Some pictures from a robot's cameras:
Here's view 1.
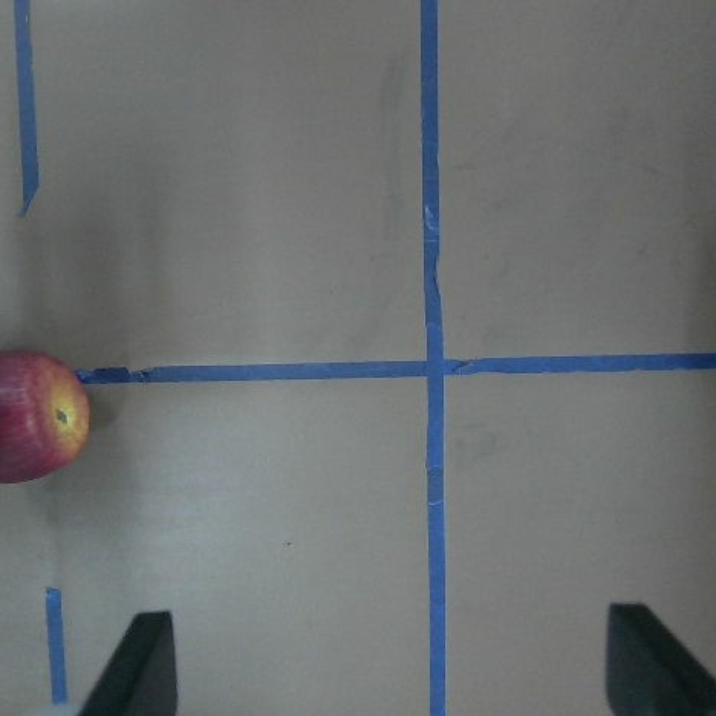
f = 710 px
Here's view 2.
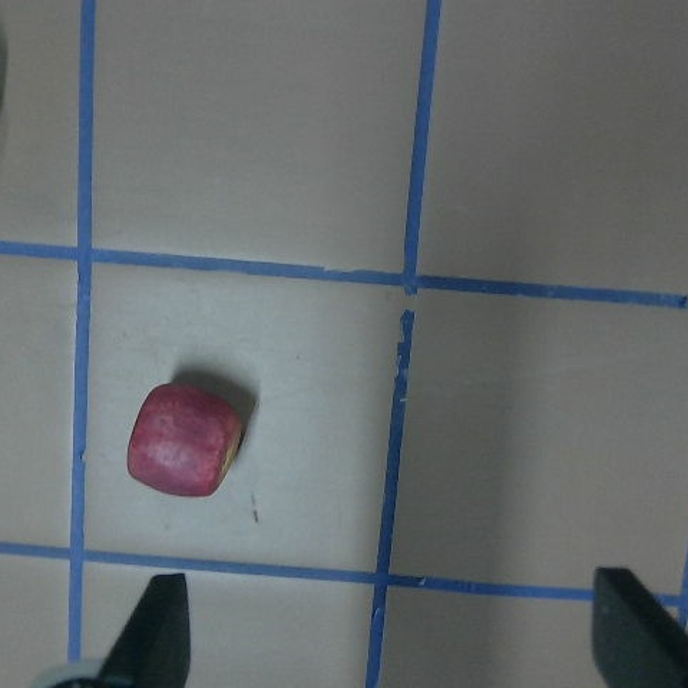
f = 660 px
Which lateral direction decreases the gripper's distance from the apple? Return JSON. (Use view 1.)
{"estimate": "left"}
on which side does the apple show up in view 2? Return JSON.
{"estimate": "left"}
